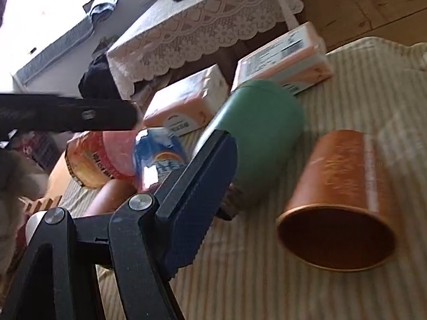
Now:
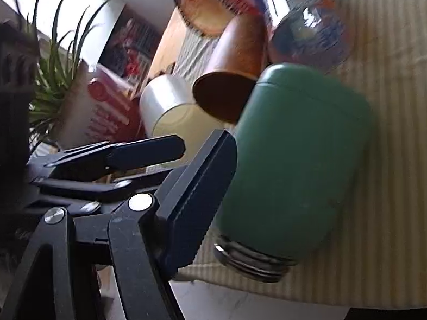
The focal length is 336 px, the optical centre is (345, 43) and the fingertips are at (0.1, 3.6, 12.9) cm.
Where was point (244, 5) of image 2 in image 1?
[115, 172]
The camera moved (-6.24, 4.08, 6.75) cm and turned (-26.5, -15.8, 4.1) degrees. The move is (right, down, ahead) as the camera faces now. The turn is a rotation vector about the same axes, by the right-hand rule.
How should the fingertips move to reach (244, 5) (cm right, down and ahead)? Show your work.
Same point in image 1: (115, 172)
Lens distortion: too large to triangulate
Depth: about 34.7 cm
Right of the camera: about -10.9 cm
Down from the camera: about -4.1 cm
Offset = (right, down, depth) - fingertips = (-10.9, -4.1, 34.7) - (0.1, 3.6, 12.9) = (-11.0, -7.7, 21.8) cm
Between the fingers? no
